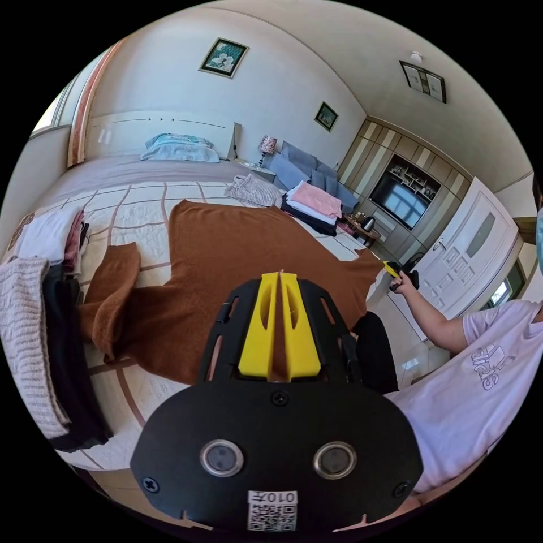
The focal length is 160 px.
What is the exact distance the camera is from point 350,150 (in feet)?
10.157

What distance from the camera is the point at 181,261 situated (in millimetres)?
345

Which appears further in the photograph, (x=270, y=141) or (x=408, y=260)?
(x=408, y=260)

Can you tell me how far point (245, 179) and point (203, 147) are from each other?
3.617 ft

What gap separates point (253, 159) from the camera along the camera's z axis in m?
2.198

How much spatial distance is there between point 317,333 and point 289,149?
9.938 feet

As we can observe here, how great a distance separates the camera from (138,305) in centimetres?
22.7

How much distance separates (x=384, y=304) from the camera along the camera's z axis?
1.875 metres

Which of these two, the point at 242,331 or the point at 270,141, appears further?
the point at 270,141

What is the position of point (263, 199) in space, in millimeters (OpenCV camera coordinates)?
(-54, -433, 828)

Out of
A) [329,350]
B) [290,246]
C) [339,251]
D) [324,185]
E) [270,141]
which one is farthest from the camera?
[324,185]

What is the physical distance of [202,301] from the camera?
11.72 inches

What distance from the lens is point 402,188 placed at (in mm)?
2667

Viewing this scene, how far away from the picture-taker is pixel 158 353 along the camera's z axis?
19.5 cm

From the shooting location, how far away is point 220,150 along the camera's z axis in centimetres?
171.6

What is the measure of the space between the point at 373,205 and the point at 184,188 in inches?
163.45

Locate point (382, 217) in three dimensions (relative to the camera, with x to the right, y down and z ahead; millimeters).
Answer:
(2677, -1461, 3176)

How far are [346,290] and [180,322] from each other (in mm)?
516

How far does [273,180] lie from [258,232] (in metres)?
2.208

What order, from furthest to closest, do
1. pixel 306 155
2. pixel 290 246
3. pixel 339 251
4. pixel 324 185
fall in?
pixel 324 185 > pixel 306 155 > pixel 339 251 > pixel 290 246

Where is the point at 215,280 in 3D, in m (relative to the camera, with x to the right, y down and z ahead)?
(-0.132, 0.008, 0.346)

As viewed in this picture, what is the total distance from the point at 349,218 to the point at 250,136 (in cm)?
212.2

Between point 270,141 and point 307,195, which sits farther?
point 270,141
